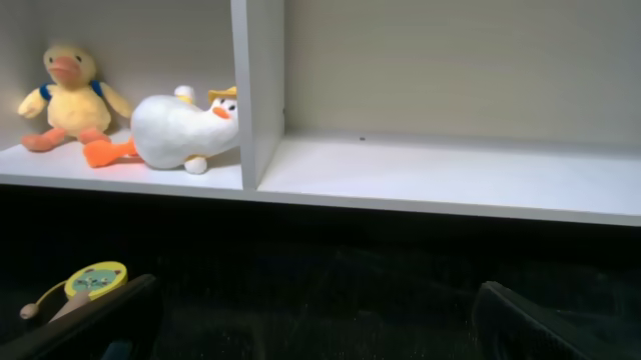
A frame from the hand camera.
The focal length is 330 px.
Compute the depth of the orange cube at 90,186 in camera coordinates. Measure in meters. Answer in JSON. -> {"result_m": null}
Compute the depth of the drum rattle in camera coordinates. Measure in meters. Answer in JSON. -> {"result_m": 0.300}
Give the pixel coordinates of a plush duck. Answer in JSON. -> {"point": [69, 95]}
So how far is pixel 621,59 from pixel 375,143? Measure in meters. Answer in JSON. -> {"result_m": 0.302}
